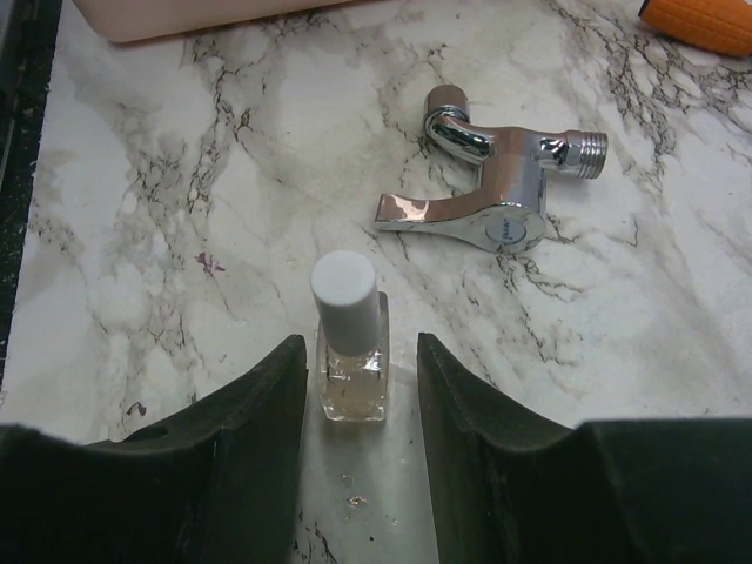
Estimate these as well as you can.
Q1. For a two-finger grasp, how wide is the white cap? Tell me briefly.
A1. About 14 mm across.

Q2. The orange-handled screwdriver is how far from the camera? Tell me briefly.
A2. About 248 mm.

